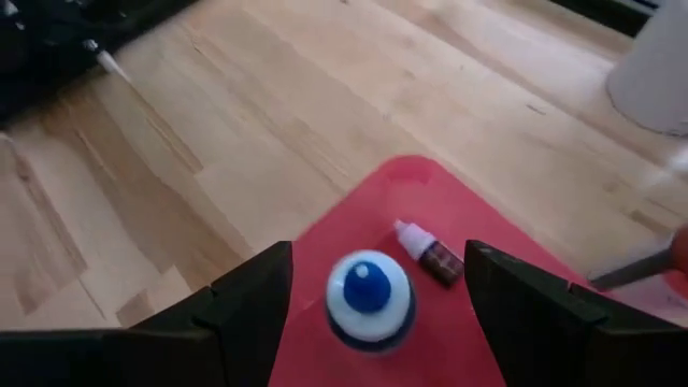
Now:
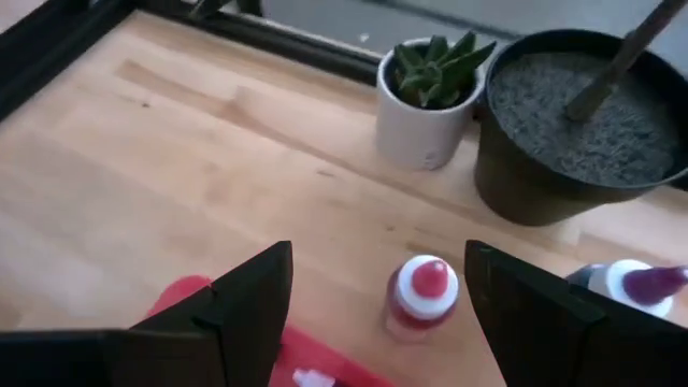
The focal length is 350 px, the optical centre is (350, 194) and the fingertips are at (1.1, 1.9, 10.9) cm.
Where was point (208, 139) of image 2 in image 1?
[405, 45]
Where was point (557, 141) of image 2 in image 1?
out of view
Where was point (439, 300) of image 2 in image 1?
out of view
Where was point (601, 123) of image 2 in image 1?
out of view
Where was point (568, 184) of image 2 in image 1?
out of view
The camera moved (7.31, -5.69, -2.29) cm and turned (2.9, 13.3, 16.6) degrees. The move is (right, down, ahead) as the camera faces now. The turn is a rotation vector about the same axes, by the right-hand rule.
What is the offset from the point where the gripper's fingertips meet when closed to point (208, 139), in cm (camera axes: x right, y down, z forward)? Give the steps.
Match in image 1: (405, 45)
Lens distortion: small
Without the rotation = (405, 45) rotated by (-2.9, -13.3, -16.6) degrees = (282, 67)
Parallax in x = 282 - 208 = 74 px
Pixels from centre = 282 - 350 = -68 px
Depth = (focal length × move right - pixels from centre × move ahead) / parallax = (350 × 7.31 - (-68) × (-2.29)) / 74 = (2558.5 - 155.72) / 74 = 2402.78 / 74 = 32.5 cm
Right of the camera ≈ -13.3 cm
Down from the camera ≈ -5.2 cm
From the fingertips = (right, down, depth) - fingertips = (-13.3, -5.2, 32.5) - (1.1, 1.9, 10.9) = (-14.4, -7.1, 21.6) cm
Would the fingertips close on that exact spot? no
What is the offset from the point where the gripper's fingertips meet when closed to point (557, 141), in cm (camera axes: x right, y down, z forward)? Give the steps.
Match in image 1: out of view, so can't triangulate
Estimated depth ≈ 20.6 cm
Right of the camera = (x - centre x) × depth / focal length = (557 - 350) × 20.6 / 350 = 12.2 cm
Down from the camera = (y - centre y) × depth / focal length = (141 - 194) × 20.6 / 350 = -3.1 cm
From the fingertips = (right, down, depth) - fingertips = (12.2, -3.1, 20.6) - (1.1, 1.9, 10.9) = (11.1, -5.0, 9.7) cm
Would the fingertips close on that exact spot? no
